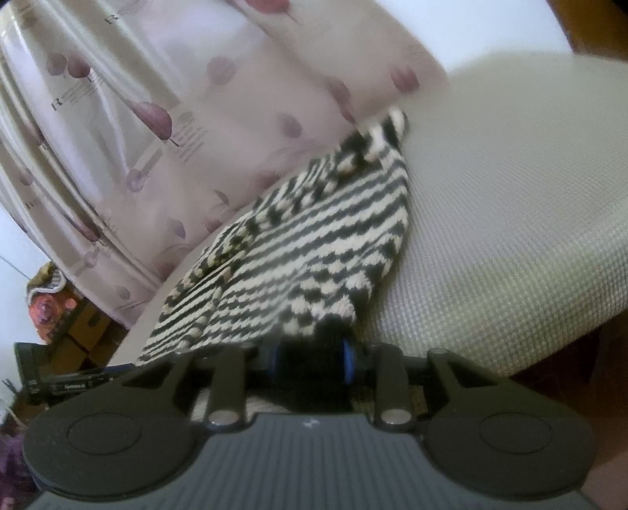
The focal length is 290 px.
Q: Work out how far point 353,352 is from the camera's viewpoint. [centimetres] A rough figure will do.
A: 9 cm.
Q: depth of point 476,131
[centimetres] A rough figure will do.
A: 25 cm.
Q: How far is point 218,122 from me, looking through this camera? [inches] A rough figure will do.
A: 26 in.
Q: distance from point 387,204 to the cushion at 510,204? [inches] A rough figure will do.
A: 4 in.
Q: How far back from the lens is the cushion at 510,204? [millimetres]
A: 153 mm.
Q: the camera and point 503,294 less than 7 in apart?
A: Yes.
